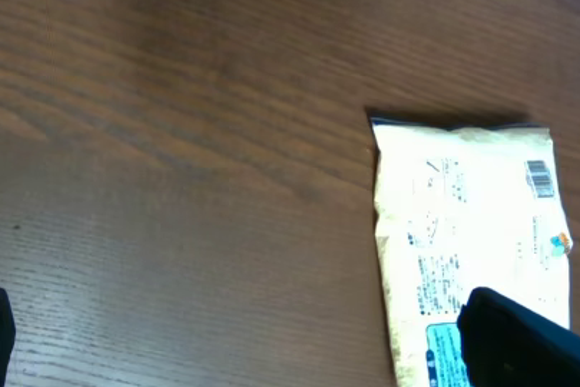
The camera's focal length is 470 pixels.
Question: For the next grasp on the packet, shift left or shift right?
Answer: For alignment with the packet, the direction of travel is right.

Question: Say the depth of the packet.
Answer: The picture puts the packet at a depth of 29.9cm.

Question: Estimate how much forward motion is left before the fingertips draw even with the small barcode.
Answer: To be level with the small barcode, the gripper must still advance 19.1cm.

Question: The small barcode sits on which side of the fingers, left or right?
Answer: In this image, the small barcode sits on the gripper's right.

